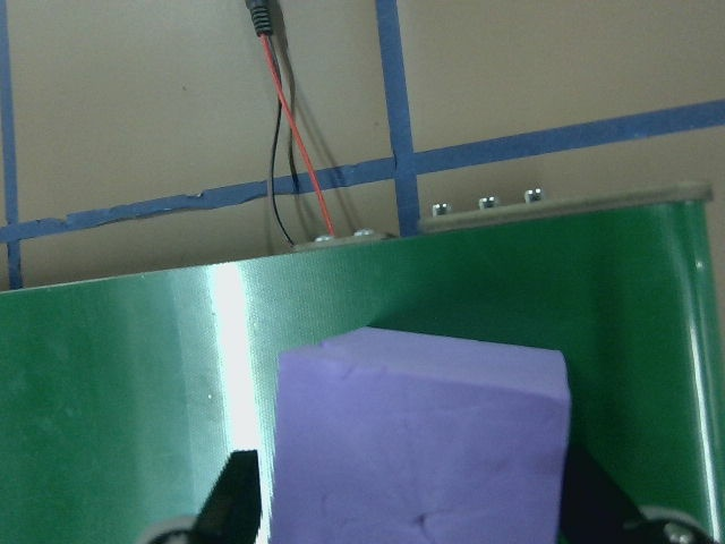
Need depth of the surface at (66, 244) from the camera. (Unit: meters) 0.297 meters
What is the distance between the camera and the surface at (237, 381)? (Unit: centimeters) 18.3 centimeters
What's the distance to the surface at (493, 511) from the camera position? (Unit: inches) 4.7 inches
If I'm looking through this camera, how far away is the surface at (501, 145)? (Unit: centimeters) 22.5 centimeters
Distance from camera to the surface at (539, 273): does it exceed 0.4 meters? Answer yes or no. No
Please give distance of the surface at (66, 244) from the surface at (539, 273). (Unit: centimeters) 26.4 centimeters
